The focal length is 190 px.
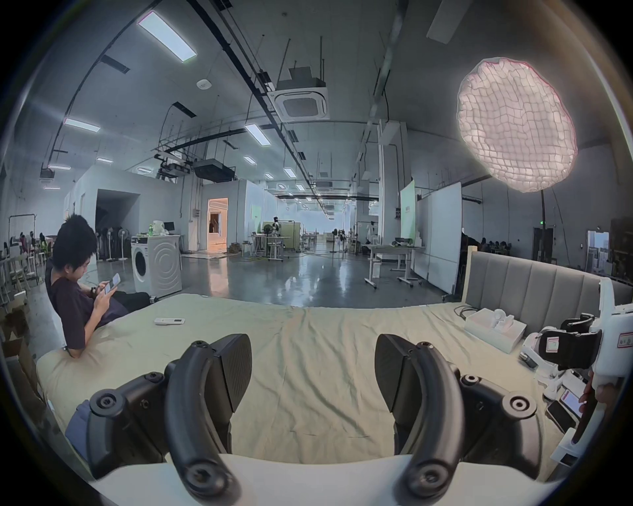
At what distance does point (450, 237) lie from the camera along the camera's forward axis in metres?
2.547

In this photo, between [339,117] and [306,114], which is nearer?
[306,114]

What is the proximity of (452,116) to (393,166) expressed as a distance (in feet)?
9.330

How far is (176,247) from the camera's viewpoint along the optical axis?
2.211 m

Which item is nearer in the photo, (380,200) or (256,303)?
(256,303)

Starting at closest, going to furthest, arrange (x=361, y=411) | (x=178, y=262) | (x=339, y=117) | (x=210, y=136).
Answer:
(x=361, y=411)
(x=178, y=262)
(x=210, y=136)
(x=339, y=117)

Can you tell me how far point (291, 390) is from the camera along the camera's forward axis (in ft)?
1.351

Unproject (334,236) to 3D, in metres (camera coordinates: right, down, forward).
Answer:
(0.678, -0.653, 7.080)

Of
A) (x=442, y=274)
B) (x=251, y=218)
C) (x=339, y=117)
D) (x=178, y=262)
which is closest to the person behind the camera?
(x=178, y=262)

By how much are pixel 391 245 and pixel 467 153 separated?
21.835 ft

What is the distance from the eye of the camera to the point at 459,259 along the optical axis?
2.275m

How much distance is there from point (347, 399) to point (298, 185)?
8034 mm

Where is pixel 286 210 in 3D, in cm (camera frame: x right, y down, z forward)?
(-121.9, -177.8, 751.1)

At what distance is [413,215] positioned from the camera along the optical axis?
3.651 metres

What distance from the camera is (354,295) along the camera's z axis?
9.200ft

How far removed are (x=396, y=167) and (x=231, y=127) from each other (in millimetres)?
5540

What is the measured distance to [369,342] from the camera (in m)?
0.670

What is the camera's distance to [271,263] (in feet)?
17.259

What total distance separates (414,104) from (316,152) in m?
4.303

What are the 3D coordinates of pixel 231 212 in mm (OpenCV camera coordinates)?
(-3362, -1638, 6784)

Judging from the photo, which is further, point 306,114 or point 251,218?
point 251,218

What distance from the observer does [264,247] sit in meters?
6.586

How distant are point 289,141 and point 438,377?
279.07 inches
